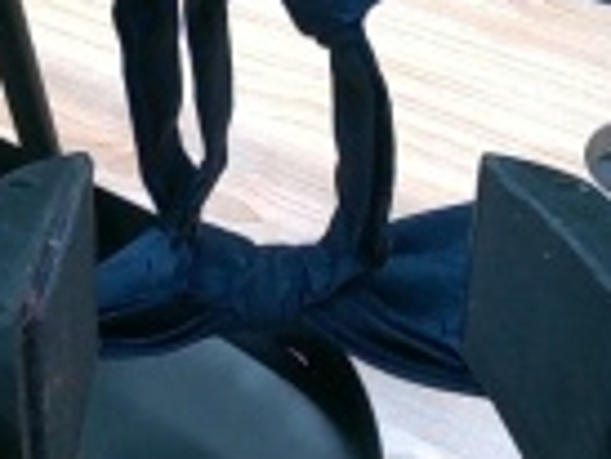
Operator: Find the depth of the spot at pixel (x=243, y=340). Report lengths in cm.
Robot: Roughly 30.3 centimeters from the viewpoint.
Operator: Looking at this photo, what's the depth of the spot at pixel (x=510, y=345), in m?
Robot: The camera is 0.098 meters from the spot at pixel (x=510, y=345).
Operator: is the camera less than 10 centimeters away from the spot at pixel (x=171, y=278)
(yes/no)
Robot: No.
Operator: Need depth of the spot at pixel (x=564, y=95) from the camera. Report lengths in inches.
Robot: Its depth is about 15.2 inches.
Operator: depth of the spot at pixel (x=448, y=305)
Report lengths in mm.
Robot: The spot at pixel (x=448, y=305) sits about 194 millimeters away.
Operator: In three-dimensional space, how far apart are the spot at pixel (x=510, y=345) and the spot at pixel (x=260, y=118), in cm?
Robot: Estimated: 28.7 centimeters.
